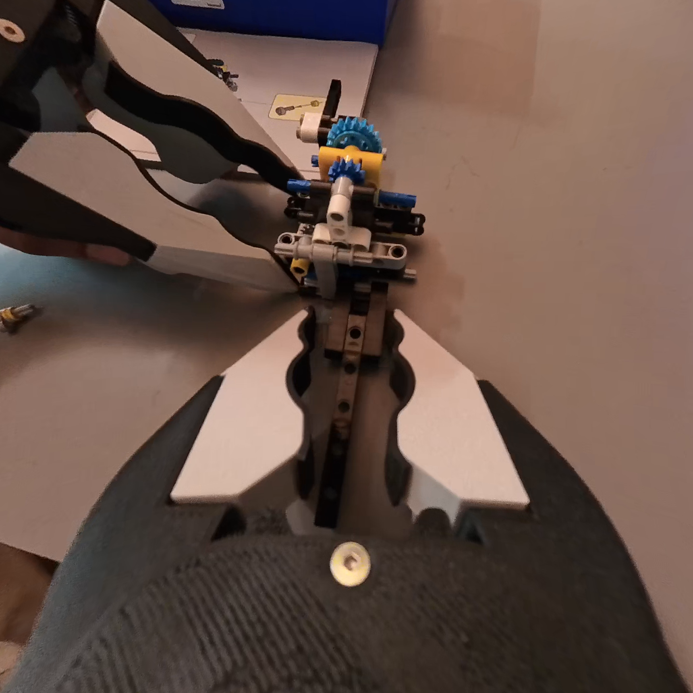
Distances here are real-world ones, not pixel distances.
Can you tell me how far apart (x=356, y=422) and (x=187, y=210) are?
108mm

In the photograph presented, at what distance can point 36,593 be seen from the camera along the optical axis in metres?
0.14

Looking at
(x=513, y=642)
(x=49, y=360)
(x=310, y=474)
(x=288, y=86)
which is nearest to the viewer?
(x=513, y=642)

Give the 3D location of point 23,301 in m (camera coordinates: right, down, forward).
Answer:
(-0.167, -0.024, 0.171)

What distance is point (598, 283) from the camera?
0.522ft

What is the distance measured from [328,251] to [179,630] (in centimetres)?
11.2

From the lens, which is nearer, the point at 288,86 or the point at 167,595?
the point at 167,595

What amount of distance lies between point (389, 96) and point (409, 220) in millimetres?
118

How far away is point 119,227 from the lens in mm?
108

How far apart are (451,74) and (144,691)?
0.30 m

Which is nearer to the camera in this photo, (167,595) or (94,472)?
(167,595)

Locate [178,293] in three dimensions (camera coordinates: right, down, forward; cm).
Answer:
(-8.6, -2.8, 16.9)

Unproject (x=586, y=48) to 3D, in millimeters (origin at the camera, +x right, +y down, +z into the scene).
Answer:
(165, -205, 215)

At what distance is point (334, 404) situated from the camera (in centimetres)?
14.6

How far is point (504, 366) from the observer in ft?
0.49

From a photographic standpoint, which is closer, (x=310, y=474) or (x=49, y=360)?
(x=310, y=474)

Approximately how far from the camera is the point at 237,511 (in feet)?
0.21

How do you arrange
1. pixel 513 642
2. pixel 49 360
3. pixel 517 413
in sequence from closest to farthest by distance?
1. pixel 513 642
2. pixel 517 413
3. pixel 49 360

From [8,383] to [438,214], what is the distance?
231 mm

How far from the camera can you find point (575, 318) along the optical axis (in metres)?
0.15

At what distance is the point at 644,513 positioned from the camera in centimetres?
12.6

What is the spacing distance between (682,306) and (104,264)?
0.29 meters

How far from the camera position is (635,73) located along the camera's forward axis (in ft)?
0.67
